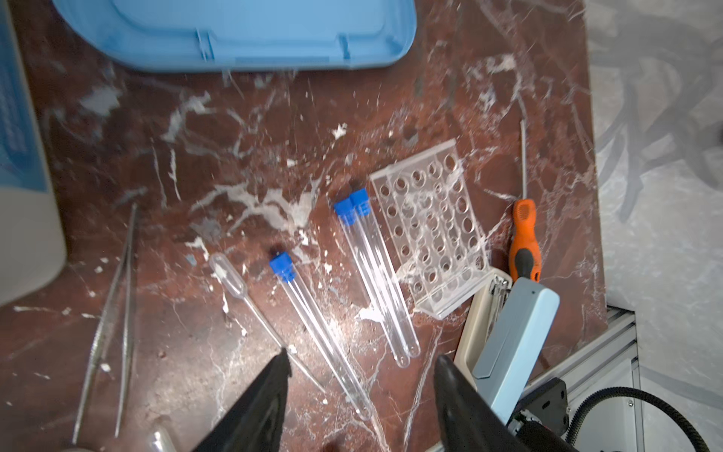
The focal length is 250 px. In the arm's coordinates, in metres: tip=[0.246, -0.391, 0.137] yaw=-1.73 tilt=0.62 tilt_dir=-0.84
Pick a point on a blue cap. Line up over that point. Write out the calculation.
Blue cap: pixel (282, 266)
Where the gripper would land: (294, 292)
Gap right in the picture ≈ -0.011 m
Gap up in the picture ≈ 0.022 m
Picture right, in the arm's axes = (cos(yaw), sin(yaw)) = (cos(-1.73), sin(-1.73)) = (-0.159, -0.987)
Picture up, in the arm's axes = (-sin(yaw), cos(yaw)) = (0.987, -0.159)
Move = gap right * picture right + gap up * picture up = -0.011 * (-0.159, -0.987) + 0.022 * (0.987, -0.159) = (0.023, 0.007) m
Goal = tip + move = (0.246, -0.391) + (0.023, 0.007) = (0.269, -0.384) m
Length of the move = sqrt(0.023^2 + 0.007^2) = 0.024 m
Lined up before the move (within 0.02 m)? 0.024 >= 0.02, so no
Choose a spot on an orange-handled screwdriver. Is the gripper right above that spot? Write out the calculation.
Orange-handled screwdriver: pixel (525, 259)
Where the gripper would land: (294, 292)
Gap right in the picture ≈ 0.251 m
Gap up in the picture ≈ 0.015 m
Picture right, in the arm's axes = (cos(yaw), sin(yaw)) = (cos(-1.73), sin(-1.73)) = (-0.159, -0.987)
Picture up, in the arm's axes = (-sin(yaw), cos(yaw)) = (0.987, -0.159)
Move = gap right * picture right + gap up * picture up = 0.251 * (-0.159, -0.987) + 0.015 * (0.987, -0.159) = (-0.025, -0.250) m
Goal = tip + move = (0.246, -0.391) + (-0.025, -0.250) = (0.221, -0.641) m
Length of the move = sqrt((-0.025)^2 + (-0.250)^2) = 0.251 m
Lined up (within 0.02 m)? 0.251 >= 0.02, so no
